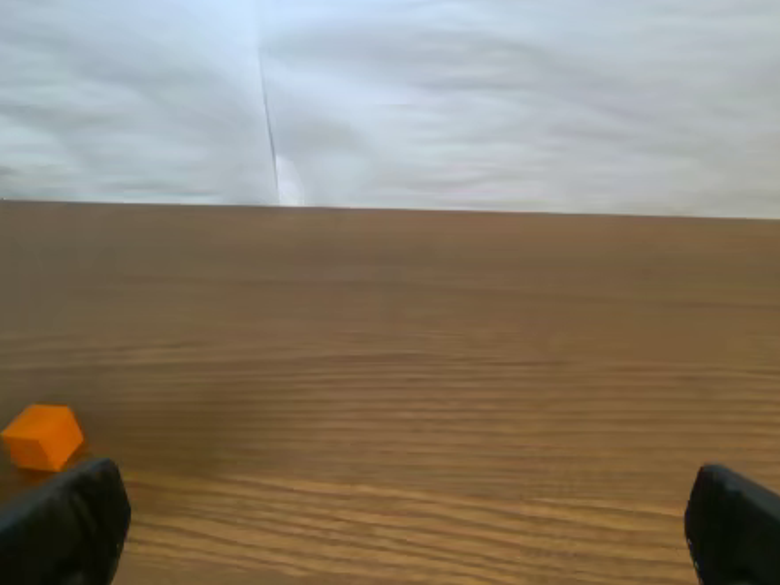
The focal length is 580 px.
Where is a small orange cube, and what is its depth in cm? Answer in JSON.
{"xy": [41, 439], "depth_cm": 32.0}
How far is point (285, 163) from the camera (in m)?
0.634
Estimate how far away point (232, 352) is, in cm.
42.6
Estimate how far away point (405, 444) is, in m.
0.342
